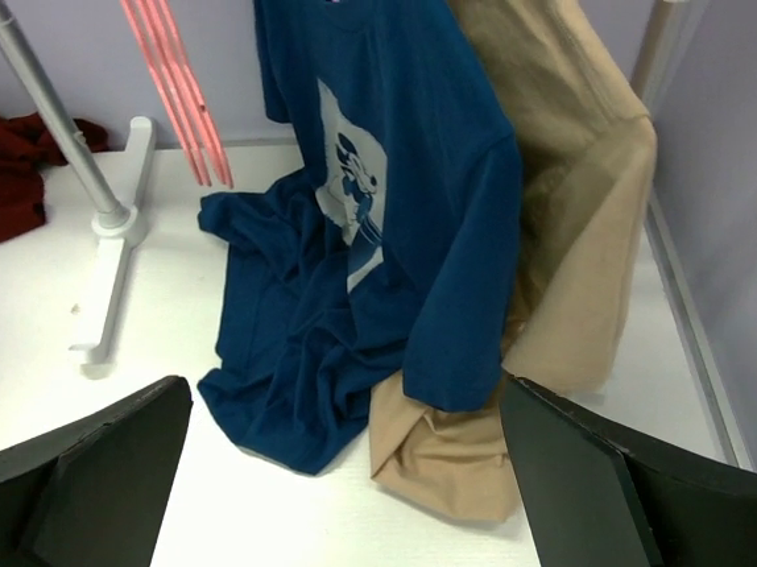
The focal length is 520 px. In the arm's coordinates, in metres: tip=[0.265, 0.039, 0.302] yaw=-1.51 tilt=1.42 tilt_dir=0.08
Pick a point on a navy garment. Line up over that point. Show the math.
Navy garment: at (375, 260)
Where the gripper would land: (383, 550)
Offset right in the picture ≈ 0.003 m
Offset up in the picture ≈ 0.243 m
Picture right, in the arm's axes = (cos(yaw), sin(yaw)) = (cos(-1.51), sin(-1.51)) = (0.061, -0.998)
Picture up, in the arm's axes = (-sin(yaw), cos(yaw)) = (0.998, 0.061)
Move = offset right × picture right + offset up × picture up = 0.003 × (0.061, -0.998) + 0.243 × (0.998, 0.061) = (0.243, 0.012) m
Goal = tip + move = (0.265, 0.039) + (0.243, 0.012) = (0.508, 0.051) m
Length of the move = √(0.243² + 0.012²) = 0.243 m
Lined up before the move (within 0.02 m)? 0.243 ≥ 0.02, so no
